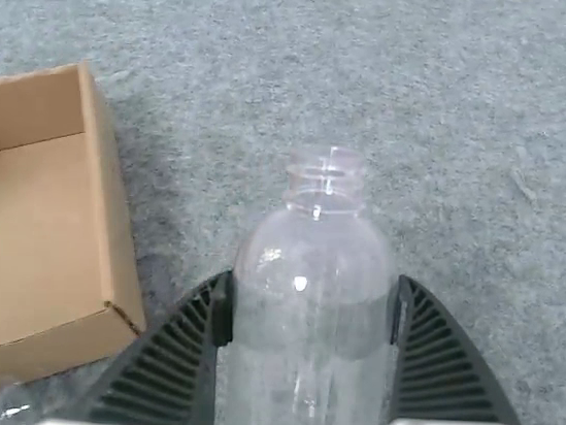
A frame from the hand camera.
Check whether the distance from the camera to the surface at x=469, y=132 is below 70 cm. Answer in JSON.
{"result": true}
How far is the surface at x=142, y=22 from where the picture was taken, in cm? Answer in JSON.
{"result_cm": 36.4}
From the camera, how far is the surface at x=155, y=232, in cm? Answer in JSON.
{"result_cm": 26.5}
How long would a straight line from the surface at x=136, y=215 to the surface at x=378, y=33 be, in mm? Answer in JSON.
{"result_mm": 215}
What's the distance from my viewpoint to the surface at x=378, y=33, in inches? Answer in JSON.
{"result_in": 13.4}
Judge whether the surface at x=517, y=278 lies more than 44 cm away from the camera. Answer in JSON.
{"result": false}
